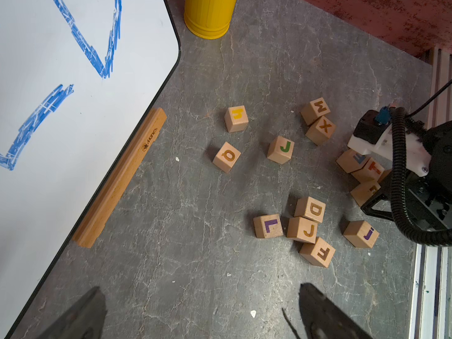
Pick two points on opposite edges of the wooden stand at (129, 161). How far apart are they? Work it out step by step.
Actual span: about 18.9 cm
Edge pixels: (80, 245), (161, 108)
Span in pixels = sqrt((161 - 80)^2 + (245 - 108)^2) = 159 px
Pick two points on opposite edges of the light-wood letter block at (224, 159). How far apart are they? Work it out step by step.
Actual span: about 3.7 cm
Edge pixels: (219, 167), (233, 147)
Span in pixels = sqrt((233 - 219)^2 + (167 - 147)^2) = 24 px
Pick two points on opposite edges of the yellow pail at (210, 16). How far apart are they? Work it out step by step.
Actual span: about 8.7 cm
Edge pixels: (184, 16), (231, 16)
Span in pixels = 231 - 184 = 47 px
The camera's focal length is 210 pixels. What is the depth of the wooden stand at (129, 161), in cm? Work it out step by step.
Distance = focal length * actual span / span in pixels = 210 * 18.9 / 159 = 25.0 cm
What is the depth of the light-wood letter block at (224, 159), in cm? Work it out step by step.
Distance = focal length * actual span / span in pixels = 210 * 3.7 / 24 = 32.4 cm
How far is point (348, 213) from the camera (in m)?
0.357
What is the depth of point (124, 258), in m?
0.292
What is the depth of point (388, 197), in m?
0.275
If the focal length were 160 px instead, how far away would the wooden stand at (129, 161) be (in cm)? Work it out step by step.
Distance = focal length * actual span / span in pixels = 160 * 18.9 / 159 = 19.0 cm
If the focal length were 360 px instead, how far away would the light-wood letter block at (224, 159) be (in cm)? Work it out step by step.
Distance = focal length * actual span / span in pixels = 360 * 3.7 / 24 = 55.5 cm
